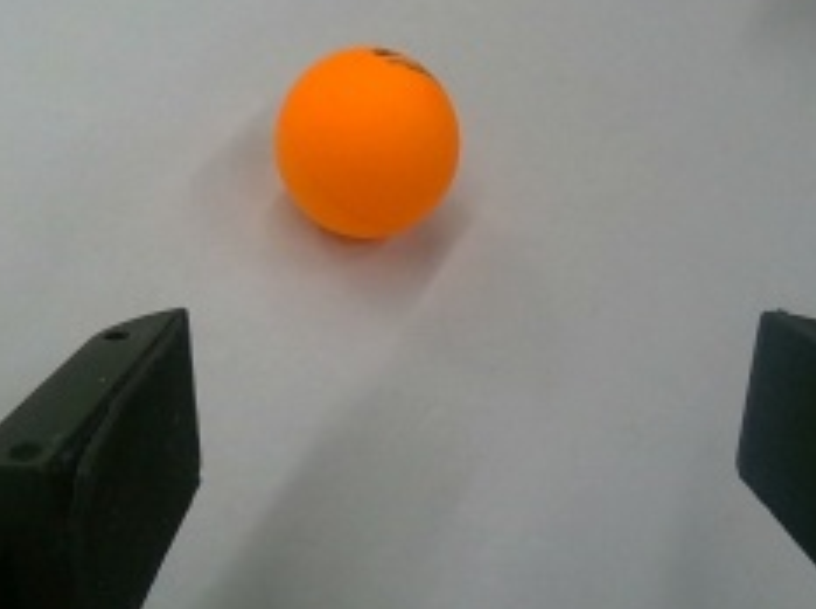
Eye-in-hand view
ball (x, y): column 365, row 138
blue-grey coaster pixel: Not in view
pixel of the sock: Sock not found
